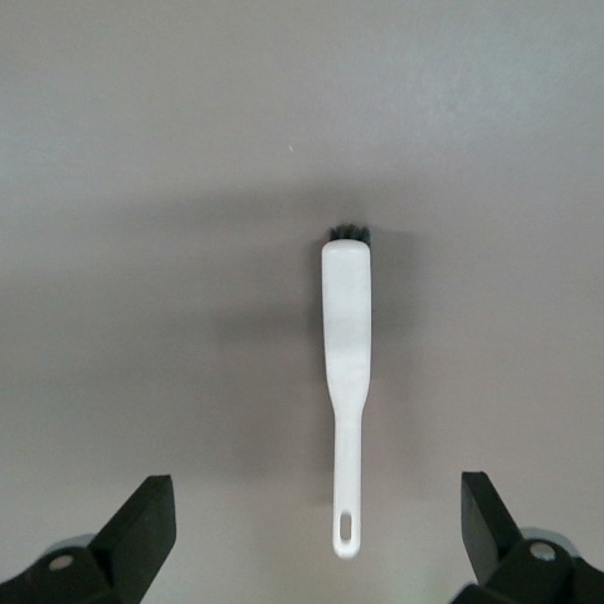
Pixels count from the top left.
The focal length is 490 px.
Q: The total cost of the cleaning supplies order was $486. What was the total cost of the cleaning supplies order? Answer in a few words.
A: $486
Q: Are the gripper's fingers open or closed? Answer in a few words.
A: Open, spread apart
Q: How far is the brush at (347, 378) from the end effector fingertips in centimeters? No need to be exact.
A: 25
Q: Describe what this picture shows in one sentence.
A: A white brush with dark bristles lies on a plain grey surface, with two black gripper fingers visible at the bottom corners.
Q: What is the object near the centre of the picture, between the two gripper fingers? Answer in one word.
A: Brush
